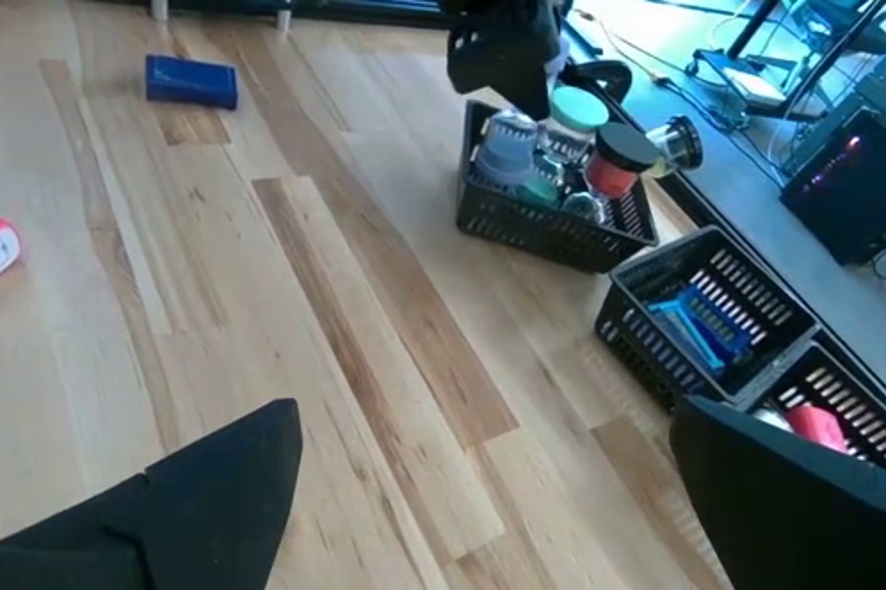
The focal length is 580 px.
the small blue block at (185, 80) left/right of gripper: Left.
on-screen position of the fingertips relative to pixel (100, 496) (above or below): Above.
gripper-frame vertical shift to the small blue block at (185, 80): 7.1cm up.
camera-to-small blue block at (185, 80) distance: 41.4cm.
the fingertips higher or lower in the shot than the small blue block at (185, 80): Lower.
